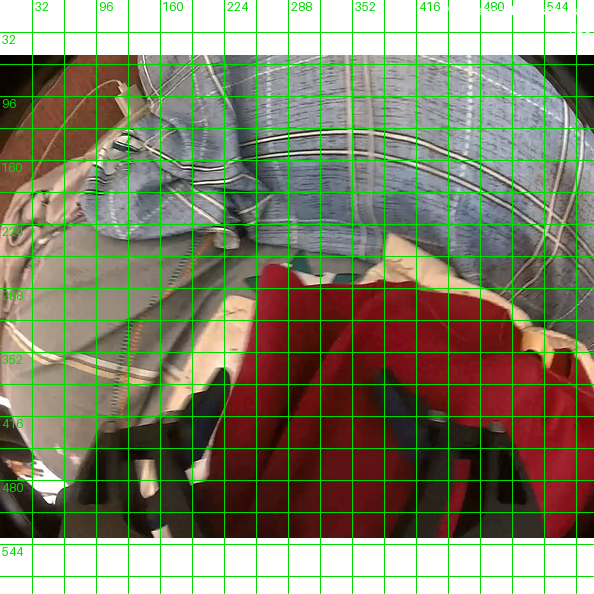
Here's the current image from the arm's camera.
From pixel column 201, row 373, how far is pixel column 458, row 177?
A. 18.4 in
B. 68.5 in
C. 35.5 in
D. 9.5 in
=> D.
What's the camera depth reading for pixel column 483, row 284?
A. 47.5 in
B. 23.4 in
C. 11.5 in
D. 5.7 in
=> D.
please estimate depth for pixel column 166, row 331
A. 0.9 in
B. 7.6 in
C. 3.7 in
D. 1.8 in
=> B.
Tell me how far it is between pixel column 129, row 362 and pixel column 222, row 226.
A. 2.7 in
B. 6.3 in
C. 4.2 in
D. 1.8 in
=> B.
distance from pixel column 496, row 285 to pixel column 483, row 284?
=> 0.5 in.
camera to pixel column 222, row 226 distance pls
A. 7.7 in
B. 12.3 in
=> A.
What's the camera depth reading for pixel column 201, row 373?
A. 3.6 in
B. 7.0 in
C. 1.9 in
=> B.
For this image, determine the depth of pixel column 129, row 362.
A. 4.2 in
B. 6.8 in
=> B.
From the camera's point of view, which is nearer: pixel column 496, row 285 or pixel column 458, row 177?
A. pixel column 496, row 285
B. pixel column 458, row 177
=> B.
